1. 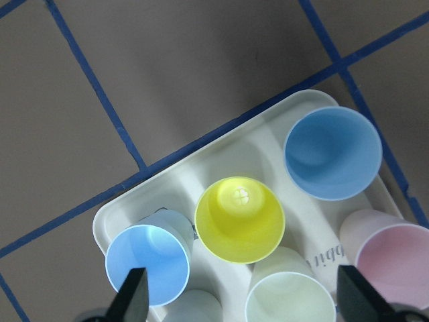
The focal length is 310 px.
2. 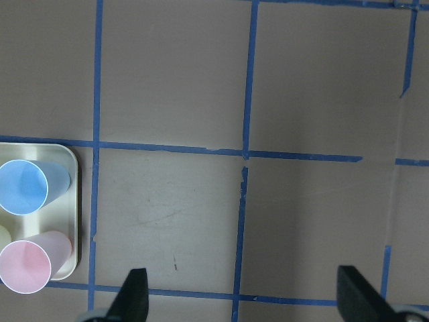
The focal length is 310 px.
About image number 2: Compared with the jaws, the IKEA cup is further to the left in the image.
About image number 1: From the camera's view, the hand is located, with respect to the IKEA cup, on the left.
